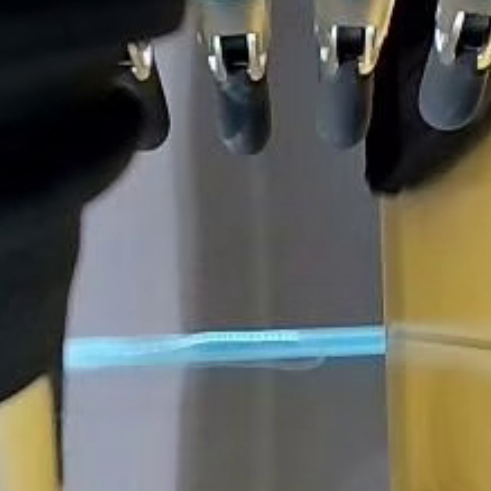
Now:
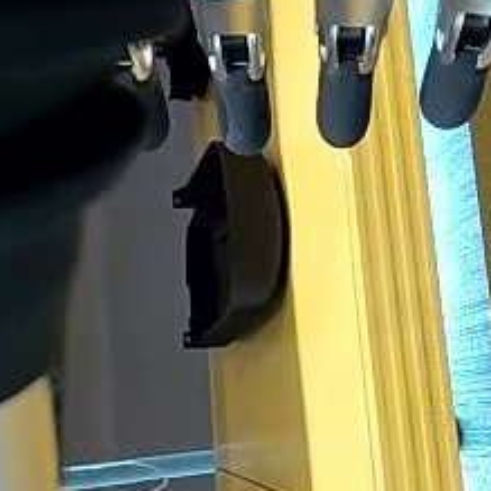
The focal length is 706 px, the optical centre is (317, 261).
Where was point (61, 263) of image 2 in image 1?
on the gripper
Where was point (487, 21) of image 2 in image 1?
on the gripper
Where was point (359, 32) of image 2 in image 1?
on the gripper
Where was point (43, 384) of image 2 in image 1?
on the gripper
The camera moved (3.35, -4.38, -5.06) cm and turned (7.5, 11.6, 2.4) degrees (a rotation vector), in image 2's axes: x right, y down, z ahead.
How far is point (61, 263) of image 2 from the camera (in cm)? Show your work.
Match in image 1: it moves with the camera, so can't triangulate
Estimated depth ≈ 7.0 cm
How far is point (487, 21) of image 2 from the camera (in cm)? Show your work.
Match in image 1: it moves with the camera, so can't triangulate
Estimated depth ≈ 12.6 cm
